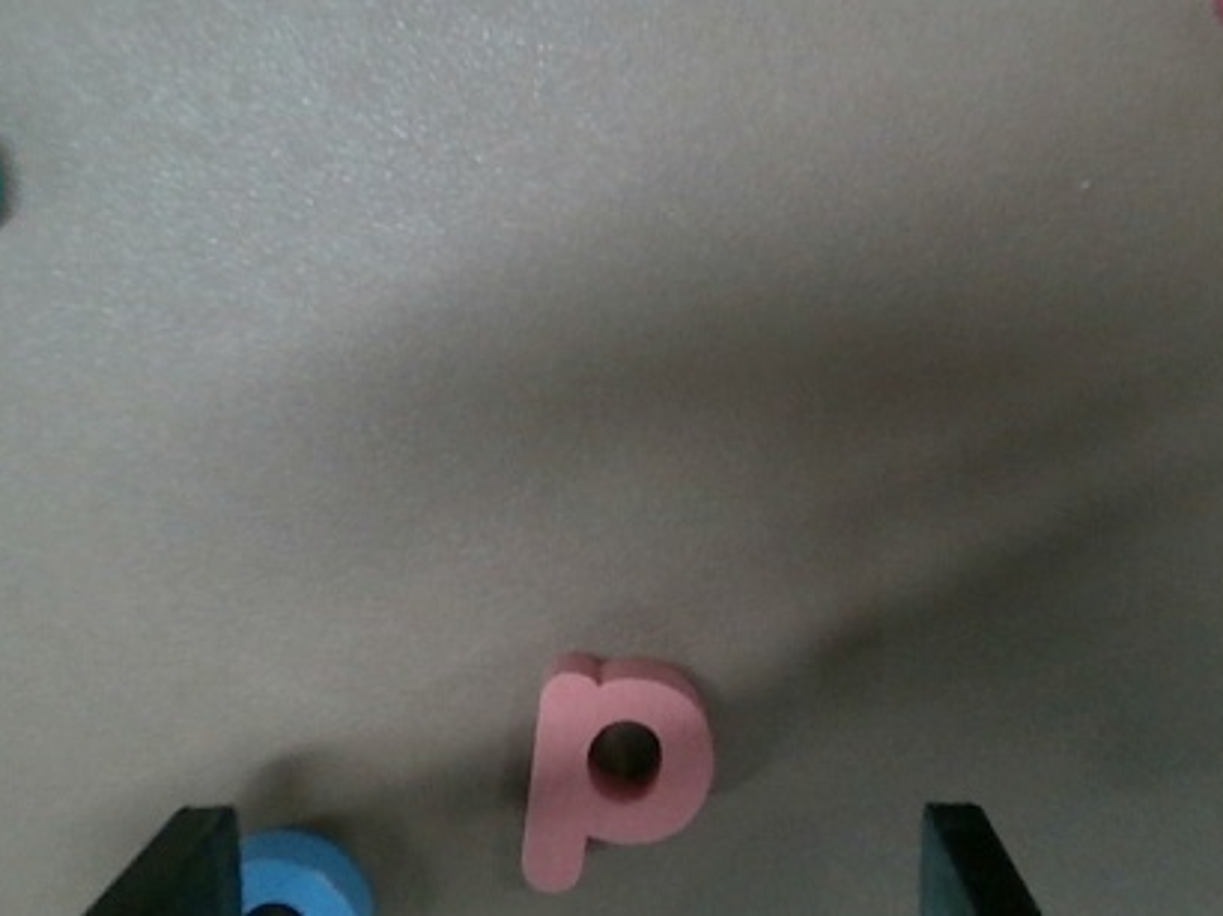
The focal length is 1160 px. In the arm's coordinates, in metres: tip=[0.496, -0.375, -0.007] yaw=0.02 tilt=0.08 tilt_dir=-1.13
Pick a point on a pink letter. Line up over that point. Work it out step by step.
Pink letter: at (577, 804)
Going straight down, the gripper lands at: (584, 829)
Gap right in the image ≈ -0.001 m
Gap up in the image ≈ 0.005 m
Image right, in the arm's axes = (cos(yaw), sin(yaw)) = (cos(0.02), sin(0.02)) = (1.000, 0.020)
Image up, in the arm's axes = (-sin(yaw), cos(yaw)) = (-0.020, 1.000)
Move = gap right · image right + gap up · image up = -0.001 · (1.000, 0.020) + 0.005 · (-0.020, 1.000) = (-0.001, 0.005) m
Target = tip + move = (0.496, -0.375) + (-0.001, 0.005) = (0.495, -0.370) m
Length of the move = √((-0.001)² + 0.005²) = 0.005 m
Lined up to begin with (within 0.02 m)? 0.005 < 0.02, so yes
